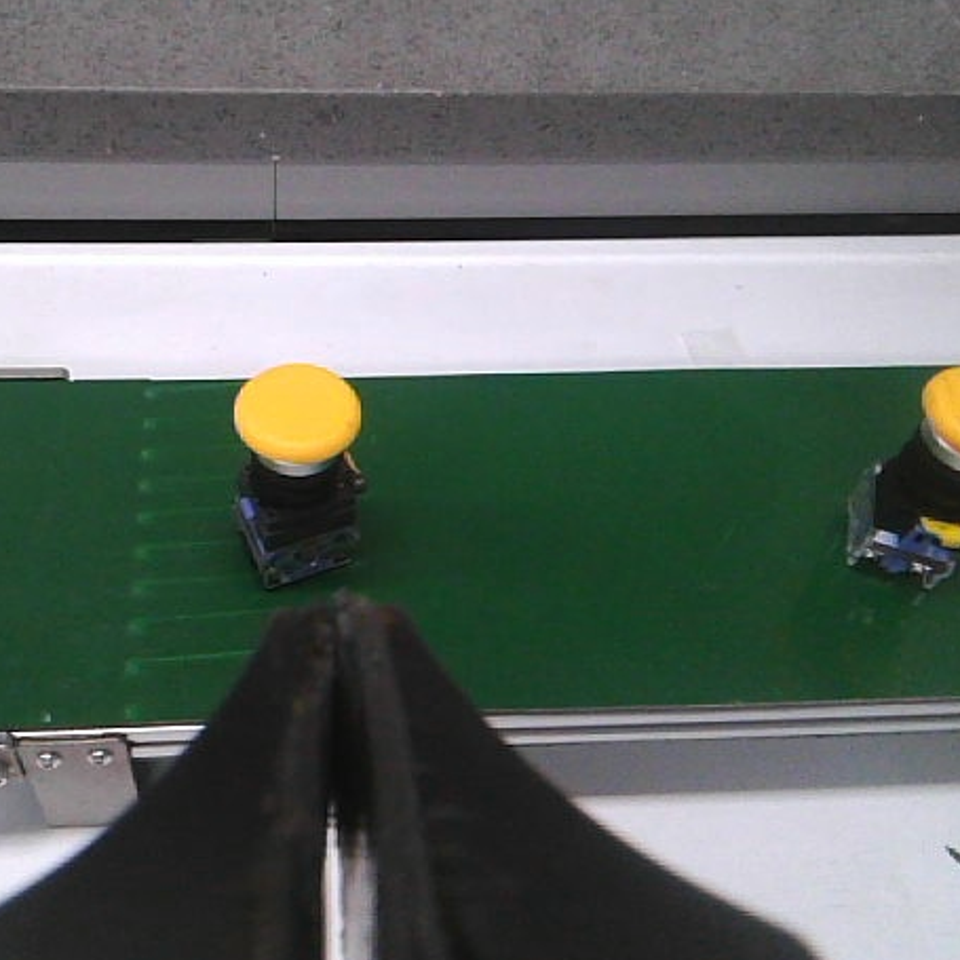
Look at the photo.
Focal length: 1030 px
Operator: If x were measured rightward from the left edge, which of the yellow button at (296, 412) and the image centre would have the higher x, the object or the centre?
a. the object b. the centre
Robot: b.
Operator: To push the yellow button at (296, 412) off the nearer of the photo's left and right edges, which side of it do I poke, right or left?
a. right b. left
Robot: a.
